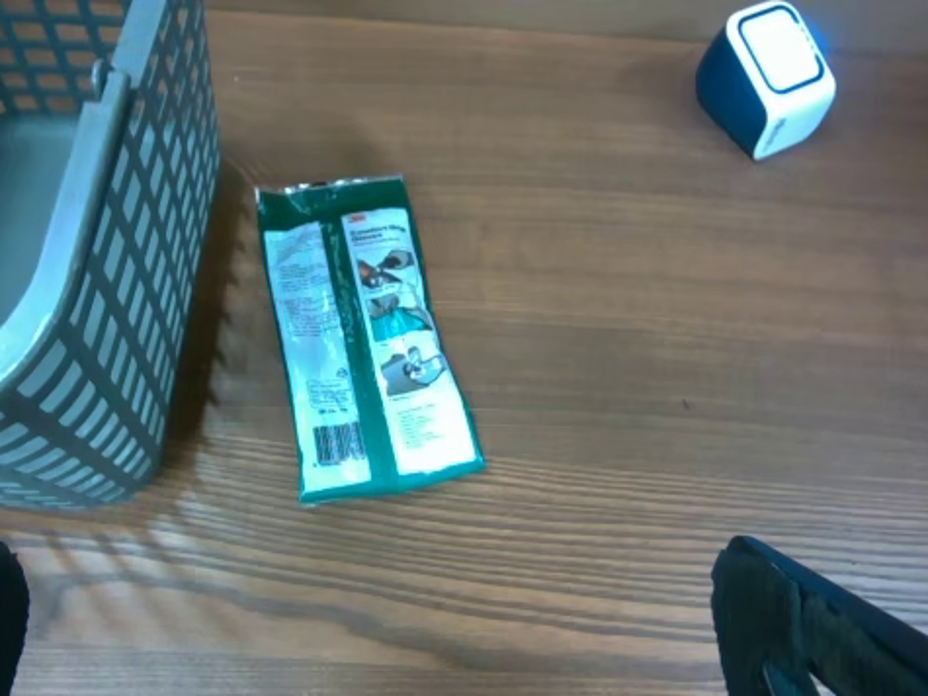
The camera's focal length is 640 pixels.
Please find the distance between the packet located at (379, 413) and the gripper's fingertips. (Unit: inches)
15.3 inches
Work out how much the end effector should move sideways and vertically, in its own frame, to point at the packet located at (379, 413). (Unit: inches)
left 0.1 inches / down 7.1 inches
